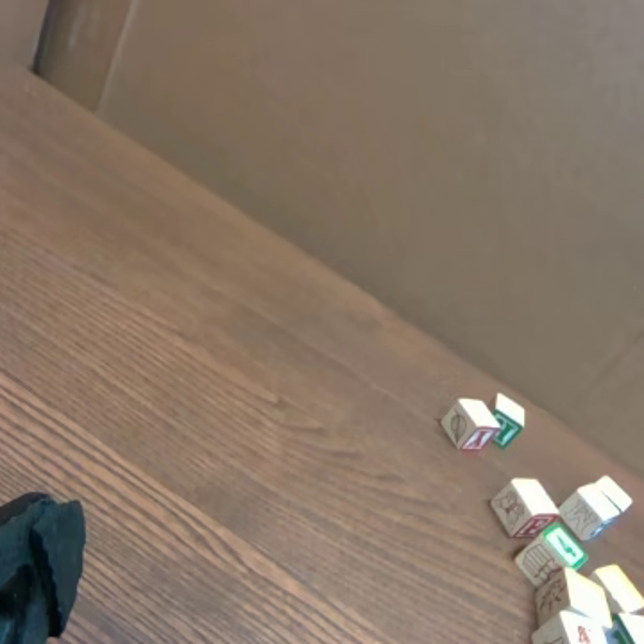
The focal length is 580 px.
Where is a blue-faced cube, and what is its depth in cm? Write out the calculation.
Location: (508, 410)
Edge pixels: (509, 398), (509, 444)
Size in the image = 444 - 398 = 46 px
Actual size ≈ 4.1 cm
Depth = focal length · actual size / size in the image = 580 · 4.1 / 46 = 51.7 cm
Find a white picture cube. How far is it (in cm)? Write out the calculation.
Location: (571, 593)
Edge pixels: (535, 594), (605, 600)
Size in the image = √((605 - 535)² + (600 - 594)²) = 70 px
Actual size ≈ 4.1 cm
Depth = focal length · actual size / size in the image = 580 · 4.1 / 70 = 34.0 cm
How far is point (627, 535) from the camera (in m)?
0.498
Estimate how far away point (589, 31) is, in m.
0.512
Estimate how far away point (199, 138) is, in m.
0.667
